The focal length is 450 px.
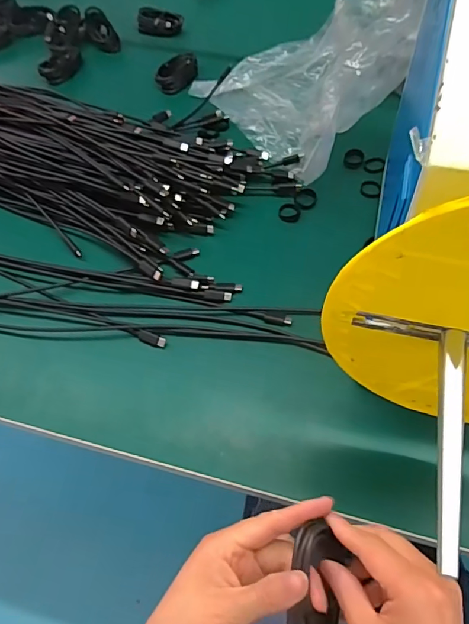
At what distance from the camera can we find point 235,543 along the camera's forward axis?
0.274m

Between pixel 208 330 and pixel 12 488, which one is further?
pixel 12 488

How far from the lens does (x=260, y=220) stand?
1.724 ft

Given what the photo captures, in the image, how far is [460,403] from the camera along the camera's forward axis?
0.213 metres

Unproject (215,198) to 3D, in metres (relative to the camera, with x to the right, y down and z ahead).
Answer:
(-0.020, -0.124, 0.513)

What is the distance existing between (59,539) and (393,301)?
1587 mm

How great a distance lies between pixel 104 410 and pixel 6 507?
4.115 feet

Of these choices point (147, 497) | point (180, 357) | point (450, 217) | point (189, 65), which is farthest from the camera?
point (147, 497)

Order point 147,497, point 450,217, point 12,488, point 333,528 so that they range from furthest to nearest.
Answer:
point 147,497 → point 12,488 → point 333,528 → point 450,217

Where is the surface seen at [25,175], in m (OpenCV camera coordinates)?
(-0.229, -0.148, 0.527)

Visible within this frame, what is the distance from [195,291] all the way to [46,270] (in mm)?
161

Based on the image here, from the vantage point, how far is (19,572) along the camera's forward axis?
1429 mm

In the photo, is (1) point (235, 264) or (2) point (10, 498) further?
(2) point (10, 498)

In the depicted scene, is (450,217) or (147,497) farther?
(147,497)

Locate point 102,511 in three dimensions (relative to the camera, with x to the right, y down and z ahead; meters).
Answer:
(-0.443, 0.676, 1.500)

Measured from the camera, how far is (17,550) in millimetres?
1414

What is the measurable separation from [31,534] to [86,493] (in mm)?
199

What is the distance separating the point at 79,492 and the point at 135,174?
1.290m

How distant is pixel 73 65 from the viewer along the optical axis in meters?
0.707

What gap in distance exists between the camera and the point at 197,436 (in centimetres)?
38.2

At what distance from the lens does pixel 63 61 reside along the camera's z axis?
2.311ft

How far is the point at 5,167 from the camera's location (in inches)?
21.10

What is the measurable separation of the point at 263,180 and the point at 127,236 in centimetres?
17.4
